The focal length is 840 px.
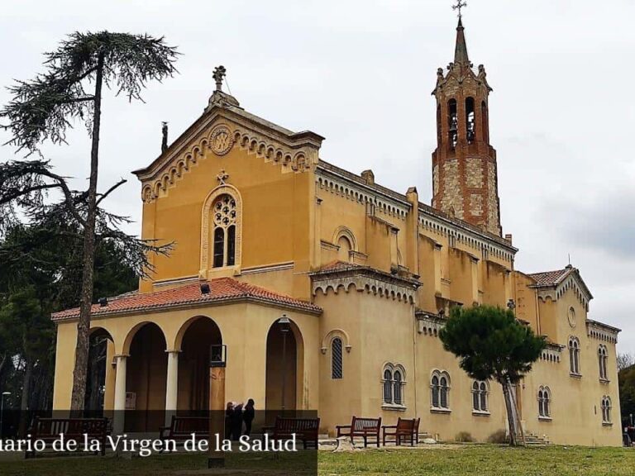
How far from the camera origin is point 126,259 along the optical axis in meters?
27.1

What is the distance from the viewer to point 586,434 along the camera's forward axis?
4555 centimetres

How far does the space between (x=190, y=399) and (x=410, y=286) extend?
402 inches

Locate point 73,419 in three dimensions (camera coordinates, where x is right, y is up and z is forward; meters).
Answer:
(-5.91, -4.40, 20.43)

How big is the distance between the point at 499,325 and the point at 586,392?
19.8 meters

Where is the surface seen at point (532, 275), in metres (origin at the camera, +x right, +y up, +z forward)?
(12.05, -2.11, 46.39)

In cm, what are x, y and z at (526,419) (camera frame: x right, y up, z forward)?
(1019, -886, 4048)

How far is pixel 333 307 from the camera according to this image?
32.1 m

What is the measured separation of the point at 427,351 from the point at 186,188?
41.9 feet

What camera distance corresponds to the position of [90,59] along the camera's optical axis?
27262mm

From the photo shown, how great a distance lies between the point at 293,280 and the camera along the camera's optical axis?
32890 millimetres

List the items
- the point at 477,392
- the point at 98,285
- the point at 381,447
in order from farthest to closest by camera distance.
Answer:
the point at 98,285 → the point at 477,392 → the point at 381,447

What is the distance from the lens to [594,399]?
47209 mm

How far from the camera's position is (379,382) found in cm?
3157

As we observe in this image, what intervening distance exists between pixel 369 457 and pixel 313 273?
12.8 meters

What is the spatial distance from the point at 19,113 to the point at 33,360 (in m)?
35.2

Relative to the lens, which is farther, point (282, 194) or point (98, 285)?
point (98, 285)

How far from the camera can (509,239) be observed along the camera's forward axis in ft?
158

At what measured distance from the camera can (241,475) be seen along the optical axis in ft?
46.5

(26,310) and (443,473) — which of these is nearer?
(443,473)

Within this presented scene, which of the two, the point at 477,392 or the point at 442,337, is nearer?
the point at 442,337

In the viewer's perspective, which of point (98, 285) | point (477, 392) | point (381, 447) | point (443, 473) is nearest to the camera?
point (443, 473)

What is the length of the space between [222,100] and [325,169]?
648 cm
